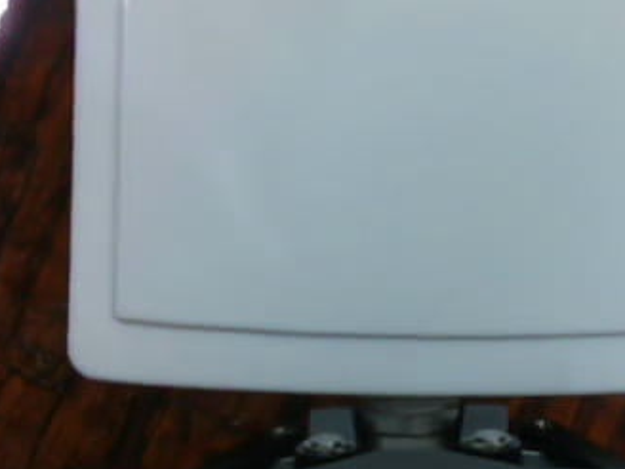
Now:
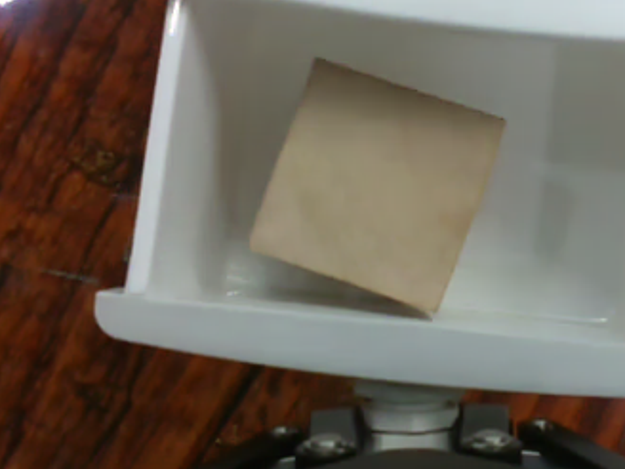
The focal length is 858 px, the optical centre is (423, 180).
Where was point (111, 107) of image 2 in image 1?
[50, 306]
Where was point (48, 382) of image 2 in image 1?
out of view
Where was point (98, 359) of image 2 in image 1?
out of view
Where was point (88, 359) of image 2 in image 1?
out of view
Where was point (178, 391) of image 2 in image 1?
out of view
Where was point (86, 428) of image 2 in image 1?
out of view
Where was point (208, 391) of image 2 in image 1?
out of view
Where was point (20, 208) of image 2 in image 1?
out of view
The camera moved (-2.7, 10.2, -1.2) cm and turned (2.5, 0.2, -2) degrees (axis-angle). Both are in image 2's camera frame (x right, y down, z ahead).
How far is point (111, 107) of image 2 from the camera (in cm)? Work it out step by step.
Match in image 1: (50, 306)
Lens distortion: small
Corrected for the turn = (50, 306) rotated by (-2.5, -0.2, 2) degrees = (39, 331)
Disparity in y = 331 - 107 = 224 px
Pixels from centre = 331 - 180 = 151 px
Depth = (focal length · move down - pixels from centre · move ahead) / disparity = (858 · 10.2 - 151 · (-1.2)) / 224 = (8751.6 - (-181.2)) / 224 = 8932.8 / 224 = 39.9 cm
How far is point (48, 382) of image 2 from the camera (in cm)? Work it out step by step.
Match in image 1: out of view, so can't triangulate
Depth ≈ 39.3 cm
